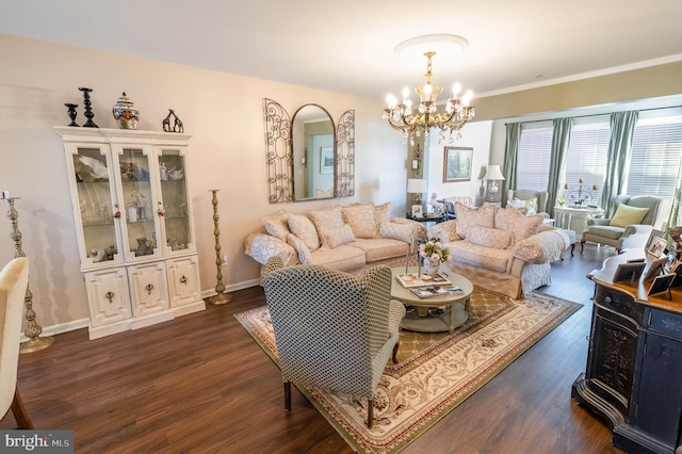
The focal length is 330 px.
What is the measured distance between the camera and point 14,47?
9.00 ft

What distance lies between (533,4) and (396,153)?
3.64 metres

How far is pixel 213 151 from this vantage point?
388 cm

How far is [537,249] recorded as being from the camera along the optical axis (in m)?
3.63

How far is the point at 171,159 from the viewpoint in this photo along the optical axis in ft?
11.3

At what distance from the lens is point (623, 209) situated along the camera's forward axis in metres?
5.65

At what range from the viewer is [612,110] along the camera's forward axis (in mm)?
6047

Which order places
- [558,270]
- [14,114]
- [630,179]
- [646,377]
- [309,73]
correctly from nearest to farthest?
1. [646,377]
2. [14,114]
3. [309,73]
4. [558,270]
5. [630,179]

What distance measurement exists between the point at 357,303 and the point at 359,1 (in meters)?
1.96

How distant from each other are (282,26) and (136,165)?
197 centimetres

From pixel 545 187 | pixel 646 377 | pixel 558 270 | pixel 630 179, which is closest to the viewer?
pixel 646 377

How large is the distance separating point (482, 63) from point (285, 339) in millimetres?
3399

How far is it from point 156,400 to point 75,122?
2540 millimetres

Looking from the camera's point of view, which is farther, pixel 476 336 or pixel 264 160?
pixel 264 160

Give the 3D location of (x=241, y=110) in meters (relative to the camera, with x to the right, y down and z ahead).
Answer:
(-1.23, -1.44, 4.02)

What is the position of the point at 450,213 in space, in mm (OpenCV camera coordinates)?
(2017, -246, 6020)

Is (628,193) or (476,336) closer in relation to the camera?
(476,336)

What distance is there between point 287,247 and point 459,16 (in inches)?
105

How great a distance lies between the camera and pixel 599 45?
117 inches

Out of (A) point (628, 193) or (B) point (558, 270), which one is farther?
(A) point (628, 193)

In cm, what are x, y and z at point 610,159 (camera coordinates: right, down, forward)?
(513, -129, 621)

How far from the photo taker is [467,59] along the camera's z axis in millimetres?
3336

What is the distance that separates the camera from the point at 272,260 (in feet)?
6.78
